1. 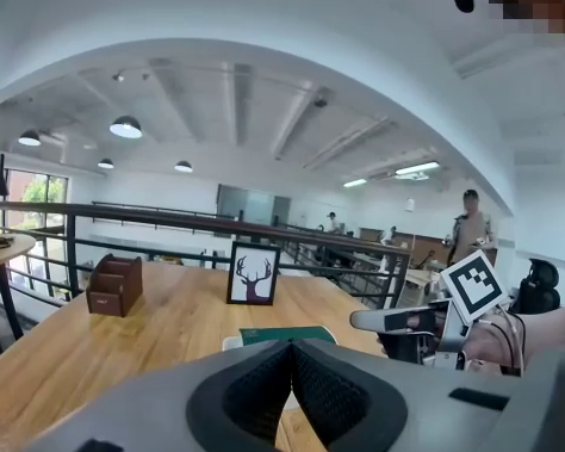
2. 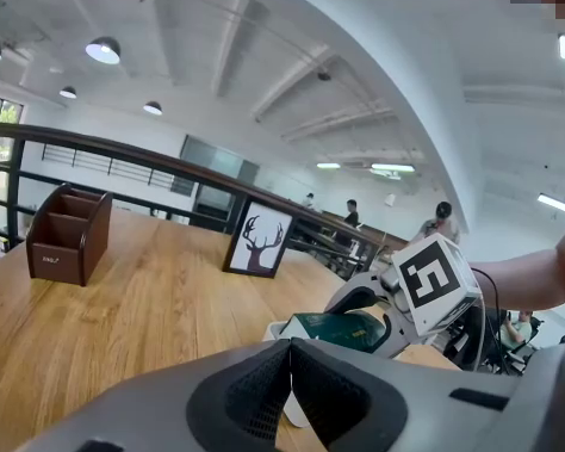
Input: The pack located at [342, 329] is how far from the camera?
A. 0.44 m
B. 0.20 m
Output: B
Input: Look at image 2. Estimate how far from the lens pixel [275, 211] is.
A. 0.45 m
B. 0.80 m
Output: A
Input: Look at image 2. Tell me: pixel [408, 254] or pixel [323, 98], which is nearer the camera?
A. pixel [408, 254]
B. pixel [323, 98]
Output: A
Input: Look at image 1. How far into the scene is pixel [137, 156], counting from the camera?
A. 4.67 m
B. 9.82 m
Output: A
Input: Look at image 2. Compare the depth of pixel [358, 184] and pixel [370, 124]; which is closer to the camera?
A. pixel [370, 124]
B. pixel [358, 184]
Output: A
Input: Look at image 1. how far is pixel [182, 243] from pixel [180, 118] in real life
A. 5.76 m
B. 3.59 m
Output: B
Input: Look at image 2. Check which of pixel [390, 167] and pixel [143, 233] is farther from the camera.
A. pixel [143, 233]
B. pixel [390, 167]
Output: B
